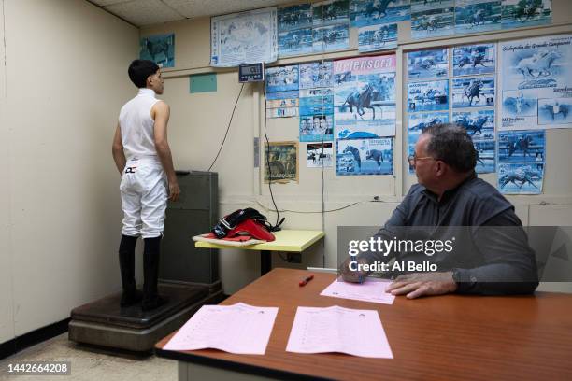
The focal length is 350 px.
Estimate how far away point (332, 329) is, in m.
0.81
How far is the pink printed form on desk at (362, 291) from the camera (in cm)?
112.9
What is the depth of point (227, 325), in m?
0.83
